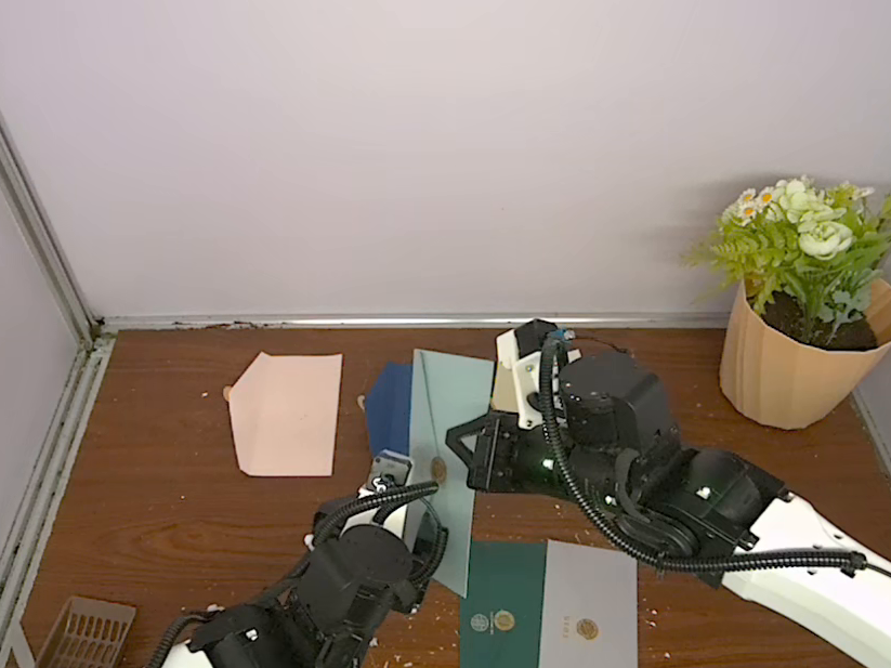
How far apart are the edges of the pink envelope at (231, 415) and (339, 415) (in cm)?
15.4
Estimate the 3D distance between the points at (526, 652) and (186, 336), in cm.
72.7
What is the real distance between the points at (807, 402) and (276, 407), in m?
0.729
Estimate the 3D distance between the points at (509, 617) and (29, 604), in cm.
57.9
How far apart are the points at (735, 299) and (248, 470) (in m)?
0.696
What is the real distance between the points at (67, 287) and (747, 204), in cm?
94.9
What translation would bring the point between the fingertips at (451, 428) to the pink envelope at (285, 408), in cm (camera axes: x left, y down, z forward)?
22.0, -1.0, 40.1
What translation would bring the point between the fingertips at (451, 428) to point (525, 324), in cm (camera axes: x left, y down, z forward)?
-5.9, -9.1, -6.4
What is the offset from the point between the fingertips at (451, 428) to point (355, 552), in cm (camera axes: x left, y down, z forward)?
7.7, 8.2, -16.2
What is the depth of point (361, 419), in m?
1.087
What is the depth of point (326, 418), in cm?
111.6
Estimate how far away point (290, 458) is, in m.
1.075
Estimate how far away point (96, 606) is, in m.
0.927
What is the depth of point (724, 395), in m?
1.136
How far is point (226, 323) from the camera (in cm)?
128.3
